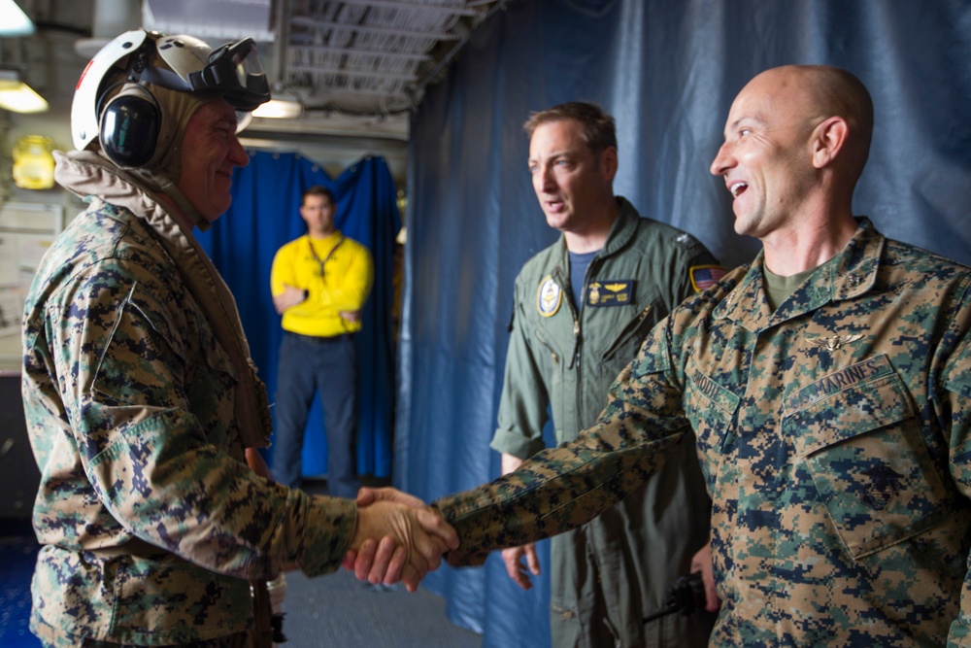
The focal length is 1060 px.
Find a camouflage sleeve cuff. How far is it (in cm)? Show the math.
Position in the image: (326, 533)
Edge pixels: (315, 575), (337, 497)
Apparent span = √((337 - 315)² + (575 - 497)²) = 81 px
Real span ≈ 11.1 cm
Depth = focal length × real span / apparent span = 1060 × 11.1 / 81 = 145.3 cm
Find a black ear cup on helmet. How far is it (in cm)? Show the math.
Position in the image: (130, 126)
Edge pixels: (125, 167), (136, 84)
Apparent span = √((136 - 125)² + (167 - 84)²) = 84 px
Real span ≈ 12.3 cm
Depth = focal length × real span / apparent span = 1060 × 12.3 / 84 = 155.2 cm
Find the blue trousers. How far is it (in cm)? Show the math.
Position in the image: (335, 400)
Edge pixels: (314, 338), (331, 494)
Apparent span = √((331 - 314)² + (494 - 338)²) = 157 px
Real span ≈ 62.5 cm
Depth = focal length × real span / apparent span = 1060 × 62.5 / 157 = 422.0 cm
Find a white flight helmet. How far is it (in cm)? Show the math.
Position in the image: (150, 87)
Edge pixels: (71, 120), (259, 60)
Apparent span = √((259 - 71)² + (120 - 60)²) = 197 px
Real span ≈ 30.1 cm
Depth = focal length × real span / apparent span = 1060 × 30.1 / 197 = 162.0 cm
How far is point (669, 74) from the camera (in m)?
2.197
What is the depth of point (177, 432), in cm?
135.7
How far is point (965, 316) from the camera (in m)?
1.306
